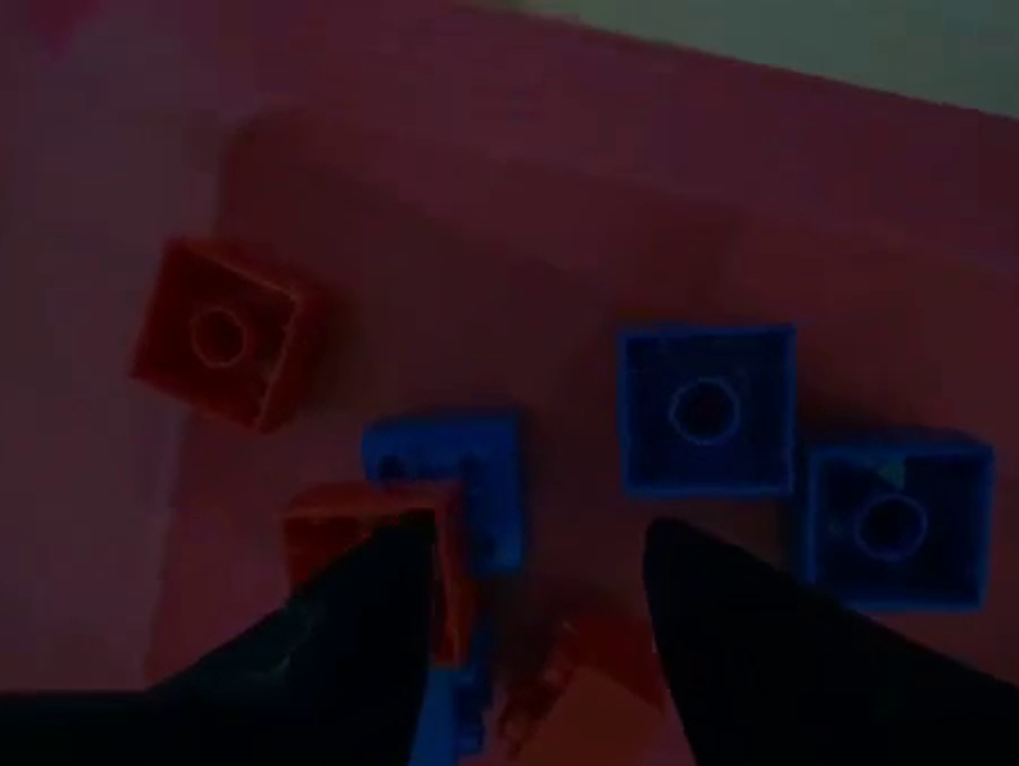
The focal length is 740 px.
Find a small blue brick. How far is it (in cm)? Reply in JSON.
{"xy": [705, 377], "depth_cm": 14.1}
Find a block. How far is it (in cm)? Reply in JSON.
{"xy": [232, 338], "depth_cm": 16.1}
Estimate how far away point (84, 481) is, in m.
0.190
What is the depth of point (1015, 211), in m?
0.143
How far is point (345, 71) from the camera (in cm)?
16.0
